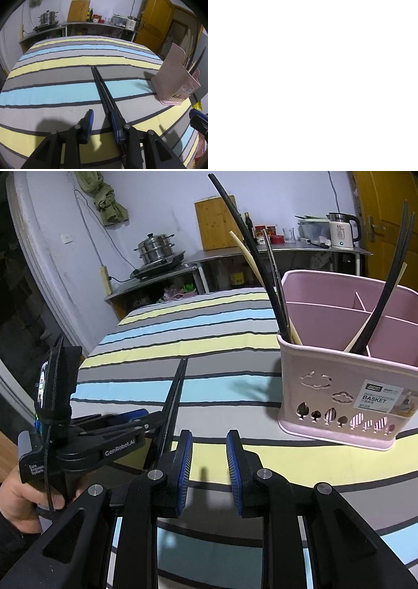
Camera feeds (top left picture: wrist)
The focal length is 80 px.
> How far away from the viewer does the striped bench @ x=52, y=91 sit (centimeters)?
Its depth is about 13.5 cm.
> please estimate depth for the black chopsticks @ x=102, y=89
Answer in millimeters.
It's roughly 156 mm from the lens.
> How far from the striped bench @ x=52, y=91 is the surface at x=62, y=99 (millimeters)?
It's about 32 mm.
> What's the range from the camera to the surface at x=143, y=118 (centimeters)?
The surface at x=143, y=118 sits about 13.3 cm away.
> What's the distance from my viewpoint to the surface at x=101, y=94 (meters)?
Estimated at 0.151 m.
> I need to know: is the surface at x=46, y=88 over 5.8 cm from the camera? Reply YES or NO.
YES
